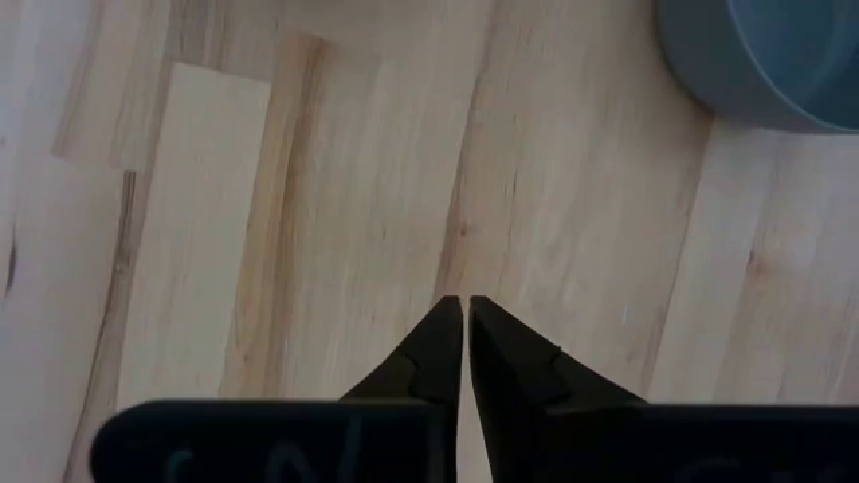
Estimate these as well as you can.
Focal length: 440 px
The separation between the fingertips and the dark grey bowl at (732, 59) measures 172 mm.
